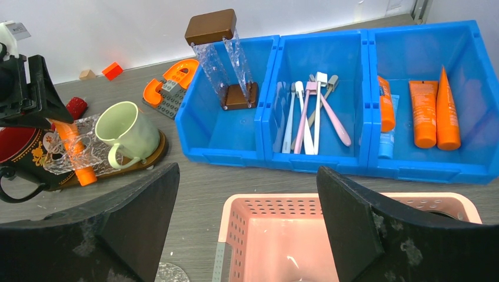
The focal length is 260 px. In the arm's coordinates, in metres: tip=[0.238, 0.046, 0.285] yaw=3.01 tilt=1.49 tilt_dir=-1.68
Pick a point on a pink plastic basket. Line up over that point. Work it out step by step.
Pink plastic basket: at (272, 248)
Going straight down, the gripper lands at: (297, 257)
Offset right in the image: about -0.034 m
Offset up in the image: about 0.015 m
Image right, in the arm's axes = (cos(yaw), sin(yaw)) = (cos(3.01), sin(3.01)) = (-0.991, 0.131)
Image up, in the arm's axes = (-sin(yaw), cos(yaw)) = (-0.131, -0.991)
Move = offset right * image right + offset up * image up = -0.034 * (-0.991, 0.131) + 0.015 * (-0.131, -0.991) = (0.032, -0.019) m
New position = tip + move = (0.238, 0.046) + (0.032, -0.019) = (0.270, 0.027) m
Distance to move = sqrt(0.032^2 + (-0.019)^2) = 0.037 m
Lined up already (within 0.02 m)? 0.037 >= 0.02, so no
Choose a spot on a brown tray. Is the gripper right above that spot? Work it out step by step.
Brown tray: at (155, 158)
Going straight down, the gripper lands at: (297, 257)
Offset right in the image: about -0.258 m
Offset up in the image: about 0.188 m
Image right, in the arm's axes = (cos(yaw), sin(yaw)) = (cos(3.01), sin(3.01)) = (-0.991, 0.131)
Image up, in the arm's axes = (-sin(yaw), cos(yaw)) = (-0.131, -0.991)
Move = offset right * image right + offset up * image up = -0.258 * (-0.991, 0.131) + 0.188 * (-0.131, -0.991) = (0.231, -0.220) m
New position = tip + move = (0.238, 0.046) + (0.231, -0.220) = (0.469, -0.174) m
Distance to move = sqrt(0.231^2 + (-0.220)^2) = 0.319 m
Lined up (within 0.02 m)? 0.319 >= 0.02, so no
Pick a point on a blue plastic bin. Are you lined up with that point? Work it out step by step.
Blue plastic bin: at (411, 50)
Going straight down, the gripper lands at: (297, 257)
Offset right in the image: about 0.237 m
Offset up in the image: about 0.310 m
Image right, in the arm's axes = (cos(yaw), sin(yaw)) = (cos(3.01), sin(3.01)) = (-0.991, 0.131)
Image up, in the arm's axes = (-sin(yaw), cos(yaw)) = (-0.131, -0.991)
Move = offset right * image right + offset up * image up = 0.237 * (-0.991, 0.131) + 0.310 * (-0.131, -0.991) = (-0.275, -0.276) m
New position = tip + move = (0.238, 0.046) + (-0.275, -0.276) = (-0.037, -0.230) m
Distance to move = sqrt((-0.275)^2 + (-0.276)^2) = 0.390 m
Lined up (within 0.02 m)? 0.390 >= 0.02, so no
